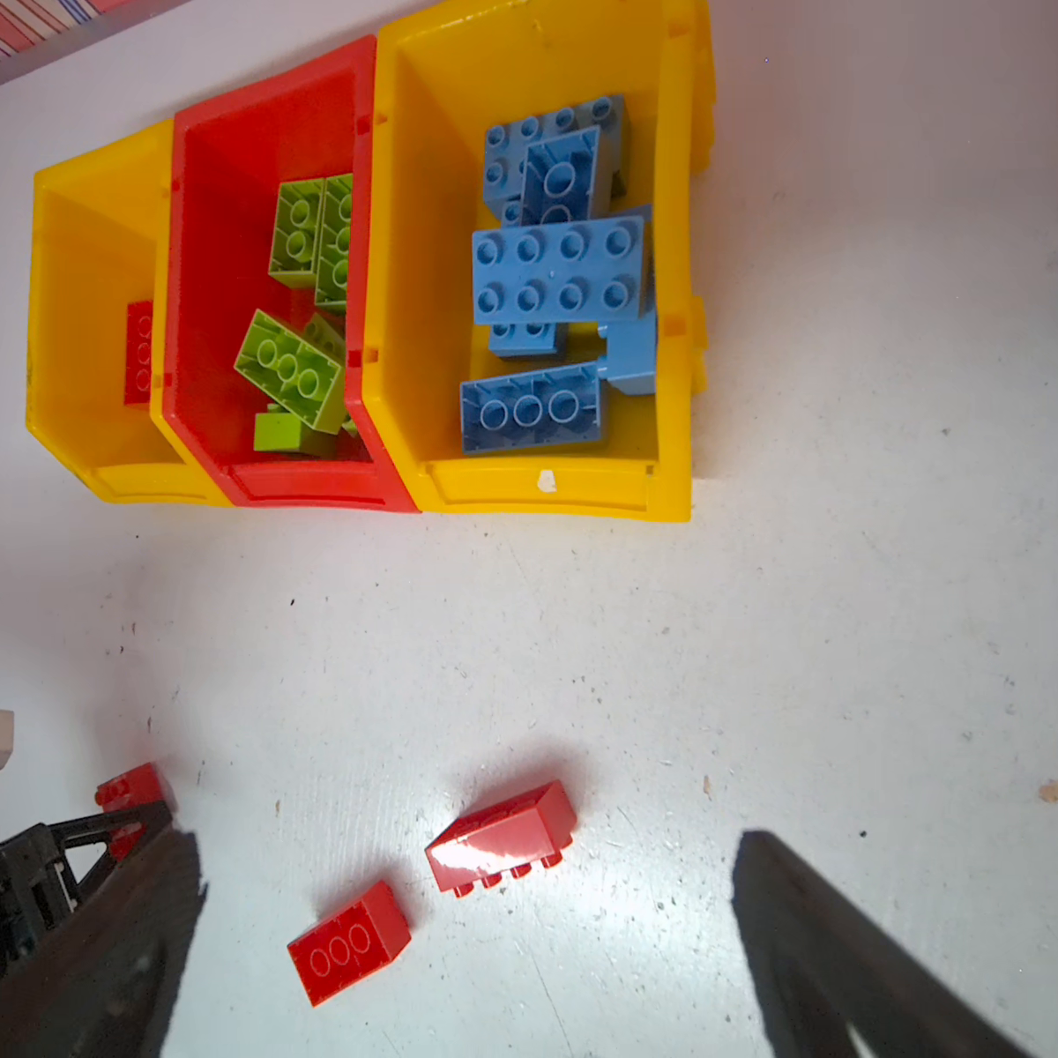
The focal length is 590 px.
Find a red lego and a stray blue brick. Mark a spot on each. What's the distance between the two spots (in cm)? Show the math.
Red lego: at (512, 835), depth ≈ 25.7 cm
Stray blue brick: at (530, 409), depth ≈ 26.9 cm
Gap across the image ≈ 17.5 cm
Depth gap = 26.9 - 25.7 = 1.2 cm
Distance = sqrt(gap across the image^2 + depth gap^2) = sqrt(17.5^2 + 1.2^2) = 17.5 cm
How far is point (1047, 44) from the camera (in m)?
0.205
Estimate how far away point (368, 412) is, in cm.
24.0
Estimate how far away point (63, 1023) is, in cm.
6.5
